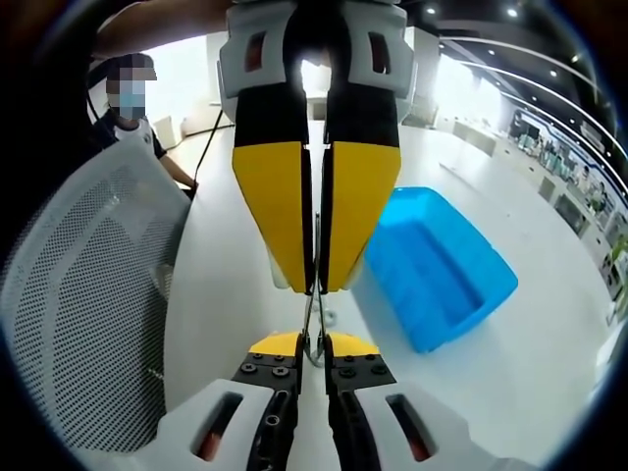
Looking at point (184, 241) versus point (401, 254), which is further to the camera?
point (184, 241)

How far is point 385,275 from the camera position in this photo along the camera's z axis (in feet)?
0.581

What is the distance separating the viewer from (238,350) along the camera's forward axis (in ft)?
0.455

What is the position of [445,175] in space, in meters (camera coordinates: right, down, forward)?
(0.306, -0.153, 0.405)

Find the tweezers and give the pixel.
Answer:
(314, 295)

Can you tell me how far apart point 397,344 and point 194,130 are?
467.9 cm

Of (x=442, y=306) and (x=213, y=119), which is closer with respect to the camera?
(x=442, y=306)

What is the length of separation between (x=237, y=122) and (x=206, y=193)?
0.304 meters

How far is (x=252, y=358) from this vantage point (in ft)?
0.244

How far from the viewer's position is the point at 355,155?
0.055 meters

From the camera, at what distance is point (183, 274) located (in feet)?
0.617

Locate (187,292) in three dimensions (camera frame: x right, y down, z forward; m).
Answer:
(-0.127, 0.052, 0.173)

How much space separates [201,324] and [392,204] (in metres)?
0.234

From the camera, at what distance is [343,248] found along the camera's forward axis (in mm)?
61

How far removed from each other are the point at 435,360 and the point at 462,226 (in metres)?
0.147

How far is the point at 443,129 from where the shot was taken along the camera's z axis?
231.8 centimetres

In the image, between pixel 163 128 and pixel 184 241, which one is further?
pixel 163 128

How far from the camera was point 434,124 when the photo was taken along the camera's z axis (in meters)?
1.913
